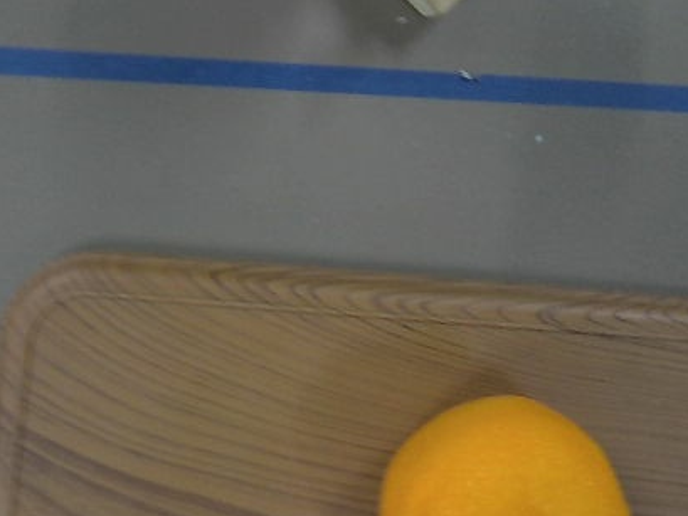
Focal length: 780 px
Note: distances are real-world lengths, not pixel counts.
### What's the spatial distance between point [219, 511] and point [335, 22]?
It comes to 17.8 cm.

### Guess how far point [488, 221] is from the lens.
It's 29.2 cm away.

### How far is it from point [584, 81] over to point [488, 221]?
My estimate is 6.4 cm.

